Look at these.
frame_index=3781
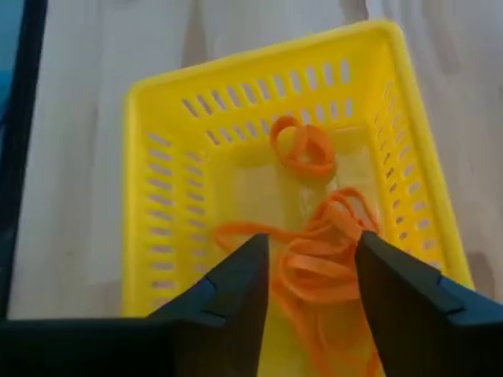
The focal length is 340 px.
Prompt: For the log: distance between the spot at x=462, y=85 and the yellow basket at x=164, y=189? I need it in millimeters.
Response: approx 153 millimeters

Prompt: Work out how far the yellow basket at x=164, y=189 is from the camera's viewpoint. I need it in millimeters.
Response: It's roughly 153 millimeters from the lens.

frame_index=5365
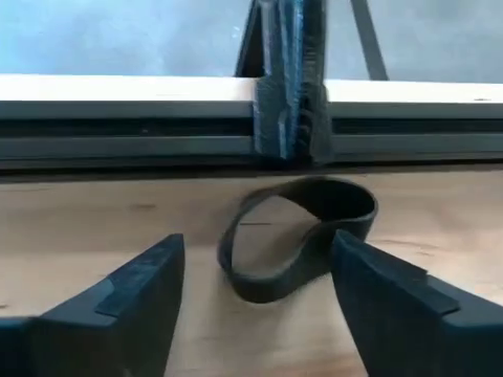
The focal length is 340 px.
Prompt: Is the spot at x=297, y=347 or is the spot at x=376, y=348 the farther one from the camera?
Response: That would be the spot at x=297, y=347.

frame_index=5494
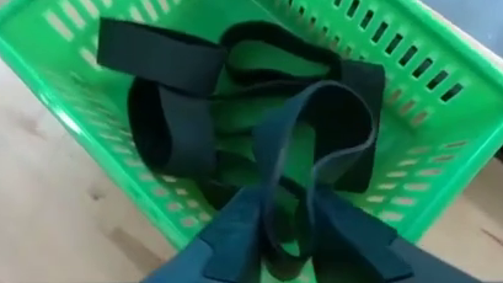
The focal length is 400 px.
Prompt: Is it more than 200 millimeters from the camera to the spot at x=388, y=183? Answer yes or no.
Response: no

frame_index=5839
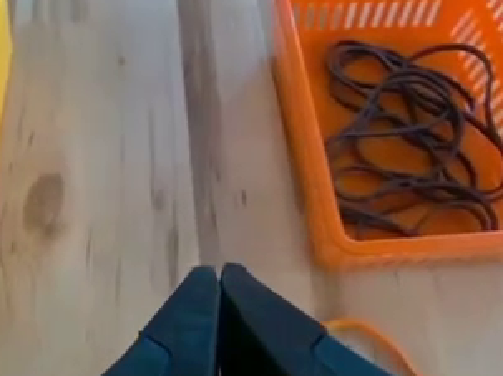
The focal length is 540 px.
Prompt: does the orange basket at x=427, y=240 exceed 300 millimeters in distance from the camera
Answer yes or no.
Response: no

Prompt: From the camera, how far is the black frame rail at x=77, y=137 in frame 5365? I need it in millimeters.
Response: Looks like 109 millimeters.

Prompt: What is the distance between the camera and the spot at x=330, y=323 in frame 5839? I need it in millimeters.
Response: The depth is 216 millimeters.

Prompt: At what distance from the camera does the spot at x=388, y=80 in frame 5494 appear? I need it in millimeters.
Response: 166 millimeters from the camera.

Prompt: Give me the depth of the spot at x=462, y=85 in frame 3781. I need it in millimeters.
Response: Depth: 161 millimeters.

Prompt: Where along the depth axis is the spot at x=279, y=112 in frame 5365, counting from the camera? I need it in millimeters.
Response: About 111 millimeters from the camera.

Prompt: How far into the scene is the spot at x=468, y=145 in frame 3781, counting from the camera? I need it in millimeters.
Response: Looks like 154 millimeters.

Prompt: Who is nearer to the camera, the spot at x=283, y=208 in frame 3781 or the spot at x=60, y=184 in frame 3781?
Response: Should be the spot at x=283, y=208 in frame 3781.

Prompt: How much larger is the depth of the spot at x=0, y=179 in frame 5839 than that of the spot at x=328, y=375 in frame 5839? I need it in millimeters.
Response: 162 millimeters, approximately.

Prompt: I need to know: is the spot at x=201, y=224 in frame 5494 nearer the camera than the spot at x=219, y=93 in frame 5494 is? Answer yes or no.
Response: yes

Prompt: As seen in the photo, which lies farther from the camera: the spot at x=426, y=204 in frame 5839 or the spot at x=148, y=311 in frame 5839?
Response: It would be the spot at x=426, y=204 in frame 5839.

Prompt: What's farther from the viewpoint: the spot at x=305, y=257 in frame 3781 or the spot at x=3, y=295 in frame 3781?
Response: The farther one is the spot at x=3, y=295 in frame 3781.

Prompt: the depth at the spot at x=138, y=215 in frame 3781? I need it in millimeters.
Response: Somewhere near 134 millimeters.

